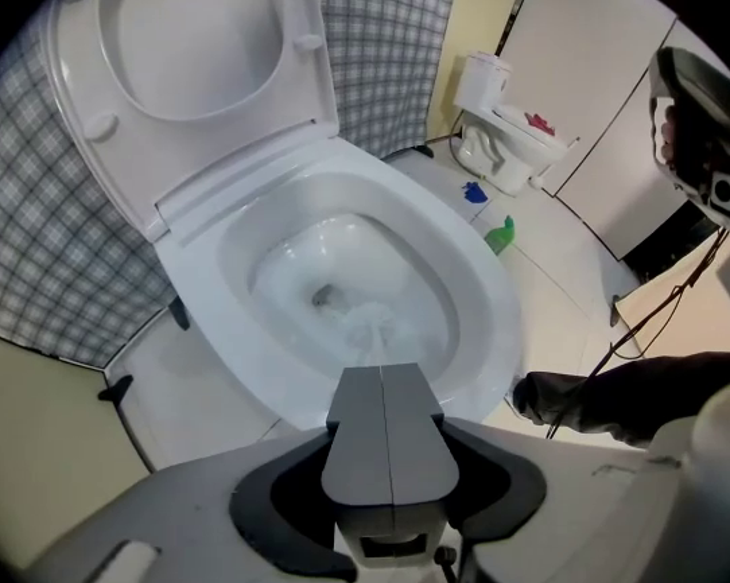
Guess how far the spot at x=198, y=385 is from the lens.
approx. 50.1 cm
At which pixel can you see any toilet bowl, and how far away, in cm?
x=482, y=309, 21.4 cm
